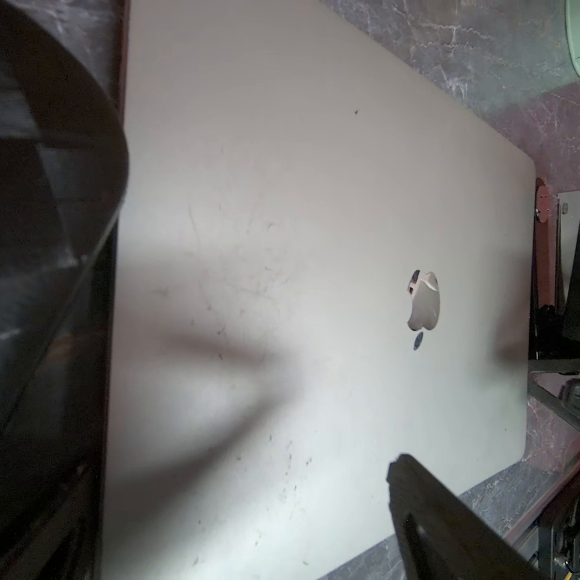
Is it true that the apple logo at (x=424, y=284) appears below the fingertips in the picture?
no

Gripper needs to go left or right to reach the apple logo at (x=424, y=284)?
right

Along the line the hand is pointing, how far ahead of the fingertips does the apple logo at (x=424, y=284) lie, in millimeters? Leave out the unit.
88

